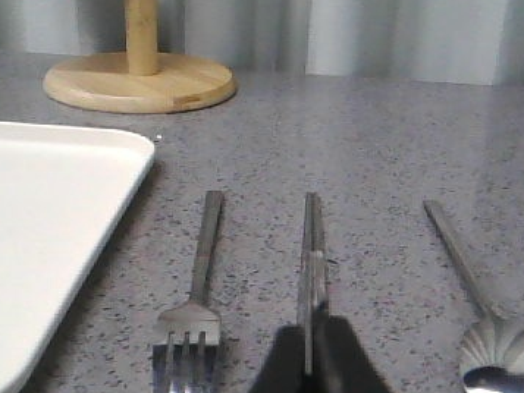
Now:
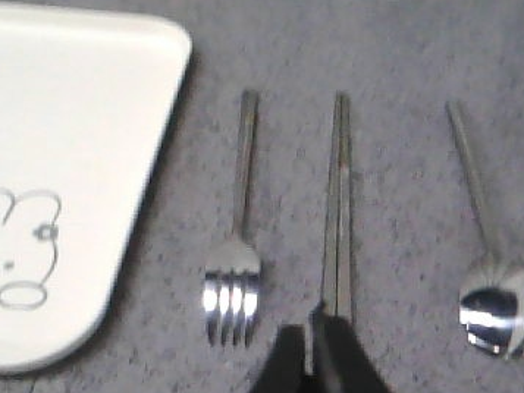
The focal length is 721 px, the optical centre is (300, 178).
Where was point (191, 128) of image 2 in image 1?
[149, 221]
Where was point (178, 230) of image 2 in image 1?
[126, 310]
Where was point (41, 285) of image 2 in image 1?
out of view
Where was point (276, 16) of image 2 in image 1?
[244, 138]
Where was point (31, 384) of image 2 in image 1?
out of view
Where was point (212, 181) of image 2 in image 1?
[168, 265]
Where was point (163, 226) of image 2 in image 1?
[109, 306]
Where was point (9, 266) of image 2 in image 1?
out of view
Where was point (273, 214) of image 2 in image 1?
[238, 295]
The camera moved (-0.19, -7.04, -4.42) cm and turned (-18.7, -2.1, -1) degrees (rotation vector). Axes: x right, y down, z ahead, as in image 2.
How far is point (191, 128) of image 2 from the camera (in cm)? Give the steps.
Same point in image 1: (149, 221)
Lens distortion: small
Without the rotation = (149, 221) rotated by (18.7, 2.1, 1) degrees = (173, -21)
Shift in y = -21 - 128 = -149 px
Pixels from centre = -21 - 178 = -199 px
Depth = (focal length · move down - pixels from centre · move ahead) / shift = (721 · (-7.04) - (-199) · (-4.42)) / (-149) = (-5075.84 - 879.58) / (-149) = -5955.42 / (-149) = 40.0 cm
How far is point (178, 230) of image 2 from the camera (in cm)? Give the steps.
Same point in image 1: (126, 310)
Lens distortion: small
Without the rotation = (126, 310) rotated by (18.7, 2.1, 1) degrees = (155, 70)
Shift in y = 70 - 230 = -160 px
Pixels from centre = 70 - 178 = -108 px
Depth = (focal length · move down - pixels from centre · move ahead) / shift = (721 · (-7.04) - (-108) · (-4.42)) / (-160) = (-5075.84 - 477.36) / (-160) = -5553.2 / (-160) = 34.7 cm
